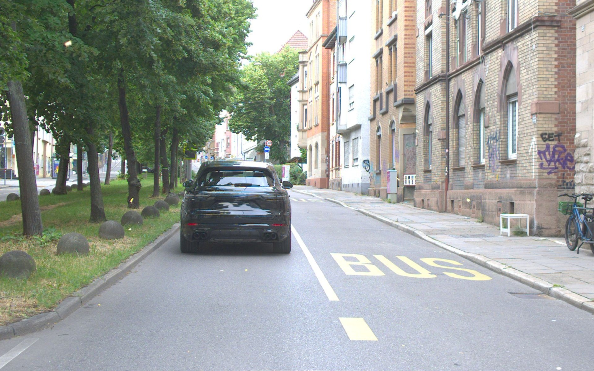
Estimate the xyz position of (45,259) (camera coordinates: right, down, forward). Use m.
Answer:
(-3.52, 1.09, 14.94)

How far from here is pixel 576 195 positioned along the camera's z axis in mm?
19681

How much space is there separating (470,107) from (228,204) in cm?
1871

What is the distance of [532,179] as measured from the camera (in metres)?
25.4

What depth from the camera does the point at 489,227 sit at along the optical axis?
26822 mm

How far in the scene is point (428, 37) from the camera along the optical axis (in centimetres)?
4072

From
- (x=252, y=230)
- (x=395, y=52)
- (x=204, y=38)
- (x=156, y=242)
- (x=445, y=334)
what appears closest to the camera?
(x=445, y=334)

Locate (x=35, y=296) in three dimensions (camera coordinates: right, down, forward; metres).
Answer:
(-2.69, 1.19, 11.00)

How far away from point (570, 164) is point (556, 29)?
307 centimetres

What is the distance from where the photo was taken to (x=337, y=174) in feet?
255

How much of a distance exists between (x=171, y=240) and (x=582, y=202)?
7.98 metres

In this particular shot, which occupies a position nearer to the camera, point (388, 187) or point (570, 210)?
point (570, 210)

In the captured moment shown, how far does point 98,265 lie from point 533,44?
14509mm

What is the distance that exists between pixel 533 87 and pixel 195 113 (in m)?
25.5

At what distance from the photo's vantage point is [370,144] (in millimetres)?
57872

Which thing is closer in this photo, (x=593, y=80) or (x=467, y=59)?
(x=593, y=80)

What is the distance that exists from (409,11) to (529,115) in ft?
67.0

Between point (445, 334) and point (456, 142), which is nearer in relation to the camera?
point (445, 334)

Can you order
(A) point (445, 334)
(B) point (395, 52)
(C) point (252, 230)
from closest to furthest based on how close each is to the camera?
(A) point (445, 334)
(C) point (252, 230)
(B) point (395, 52)

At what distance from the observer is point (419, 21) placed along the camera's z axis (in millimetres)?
44173

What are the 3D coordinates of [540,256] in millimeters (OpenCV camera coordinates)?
(4347, 1319, 18818)

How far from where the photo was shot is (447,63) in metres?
36.5

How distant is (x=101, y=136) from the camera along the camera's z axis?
25069 mm
